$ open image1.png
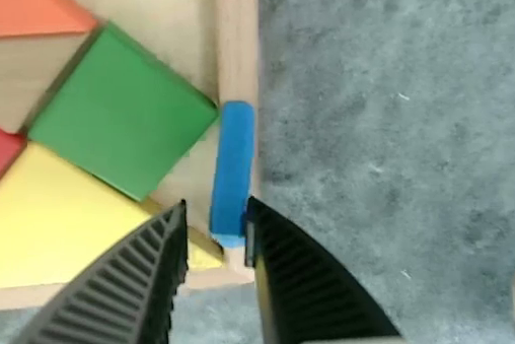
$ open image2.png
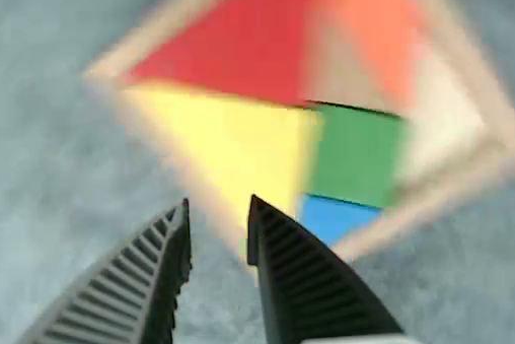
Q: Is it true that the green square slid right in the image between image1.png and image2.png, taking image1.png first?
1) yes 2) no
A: 1
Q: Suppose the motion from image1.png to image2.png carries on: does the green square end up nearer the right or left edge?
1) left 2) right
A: 2
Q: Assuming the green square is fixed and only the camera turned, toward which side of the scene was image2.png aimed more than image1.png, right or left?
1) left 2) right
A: 1
